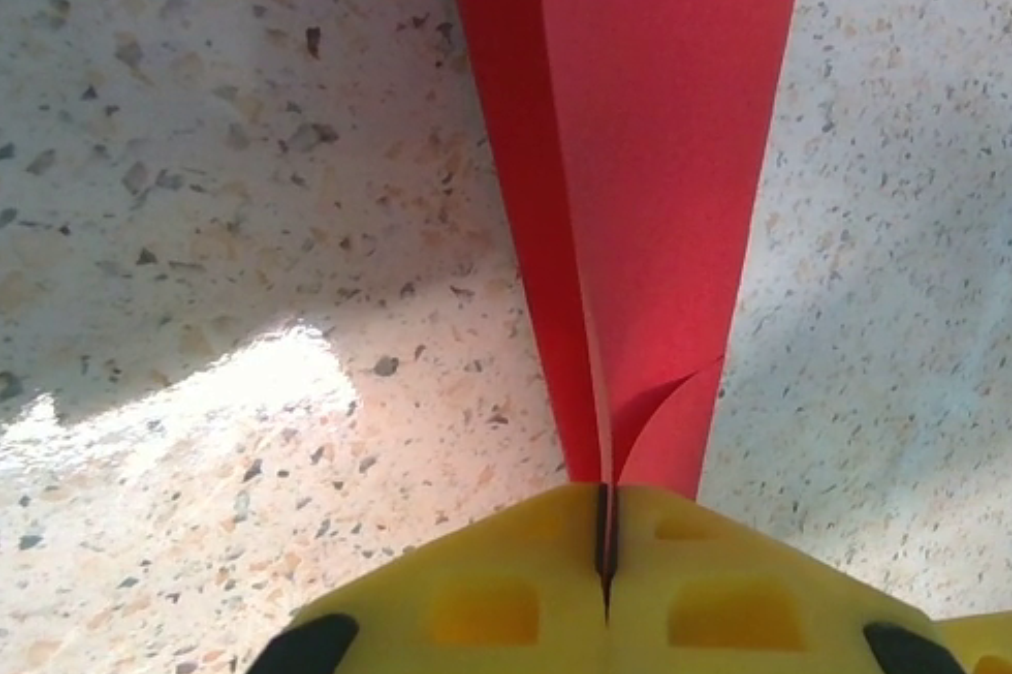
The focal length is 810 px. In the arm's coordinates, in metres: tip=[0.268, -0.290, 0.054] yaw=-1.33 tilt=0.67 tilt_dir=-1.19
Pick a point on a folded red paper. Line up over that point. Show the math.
Folded red paper: pixel (641, 48)
Where the gripper would land: (438, 369)
Error right in the picture: about 0.037 m
Error up in the picture: about 0.046 m
Picture right, in the arm's axes = (cos(yaw), sin(yaw)) = (cos(-1.33), sin(-1.33)) = (0.238, -0.971)
Picture up, in the arm's axes = (-sin(yaw), cos(yaw)) = (0.971, 0.238)
Move = error right * picture right + error up * picture up = 0.037 * (0.238, -0.971) + 0.046 * (0.971, 0.238) = (0.053, -0.025) m
Goal = tip + move = (0.268, -0.290) + (0.053, -0.025) = (0.321, -0.315) m
Length of the move = sqrt(0.053^2 + (-0.025)^2) = 0.059 m
Lined up before moving (within 0.02 m)? 0.059 >= 0.02, so no
